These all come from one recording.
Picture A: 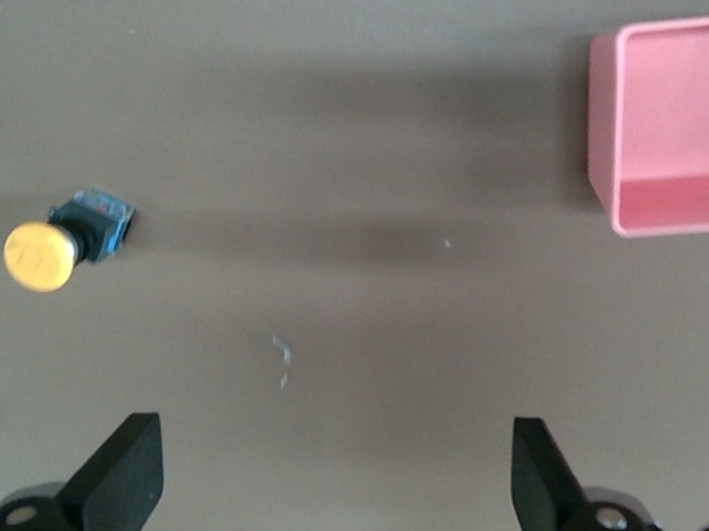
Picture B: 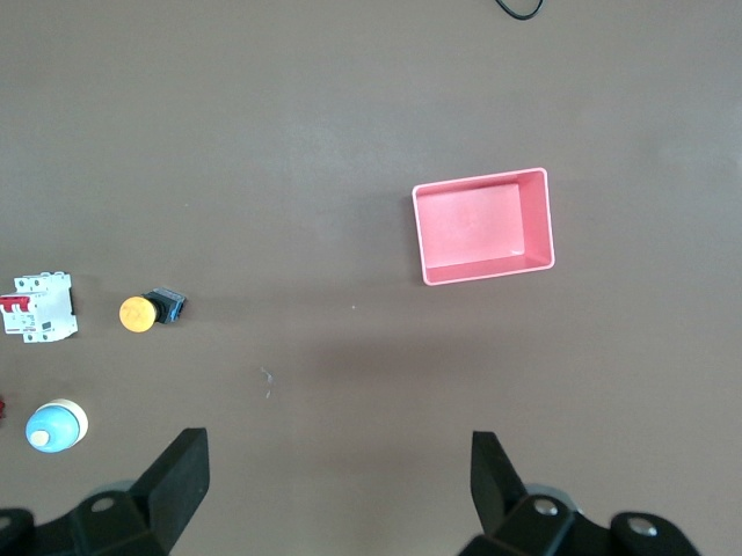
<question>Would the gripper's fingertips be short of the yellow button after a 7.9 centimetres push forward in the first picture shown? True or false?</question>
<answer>true</answer>
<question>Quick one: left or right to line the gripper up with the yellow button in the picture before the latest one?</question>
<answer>left</answer>
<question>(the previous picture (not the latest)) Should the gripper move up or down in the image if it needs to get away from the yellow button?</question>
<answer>down</answer>
